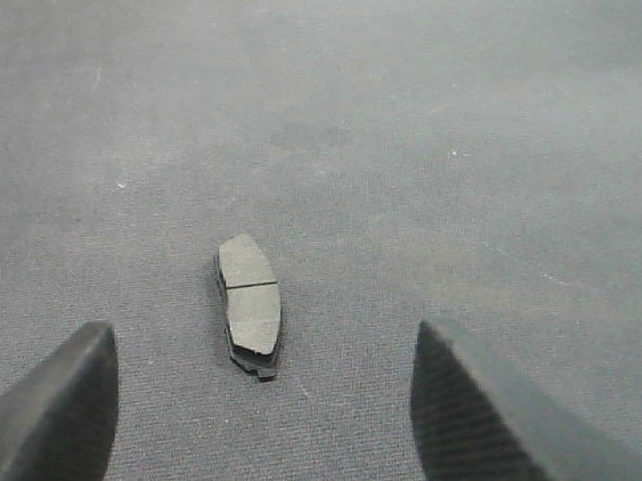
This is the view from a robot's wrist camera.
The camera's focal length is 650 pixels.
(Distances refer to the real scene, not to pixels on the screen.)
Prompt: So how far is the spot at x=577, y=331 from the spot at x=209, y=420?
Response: 23.4 cm

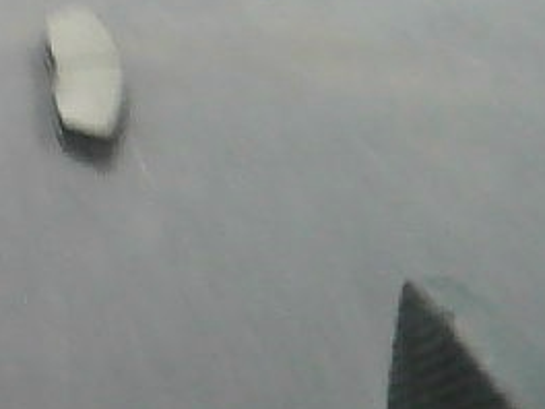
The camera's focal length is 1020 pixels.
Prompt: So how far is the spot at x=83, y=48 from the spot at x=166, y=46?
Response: 4.9 cm

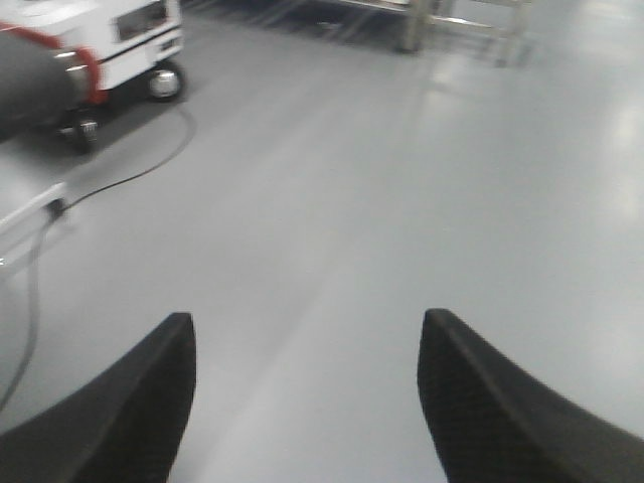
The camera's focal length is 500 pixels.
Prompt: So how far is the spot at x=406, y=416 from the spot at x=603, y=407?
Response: 47.8 cm

